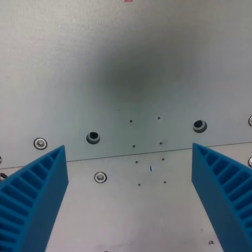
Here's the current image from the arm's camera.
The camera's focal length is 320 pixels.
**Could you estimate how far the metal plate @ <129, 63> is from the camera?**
43.9 cm

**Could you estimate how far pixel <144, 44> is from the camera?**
42.9 cm

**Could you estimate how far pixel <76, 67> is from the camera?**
43.9 cm

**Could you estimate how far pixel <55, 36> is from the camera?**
42.0 cm

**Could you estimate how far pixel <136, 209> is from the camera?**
55.1 cm

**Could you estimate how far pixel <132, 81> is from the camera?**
45.1 cm

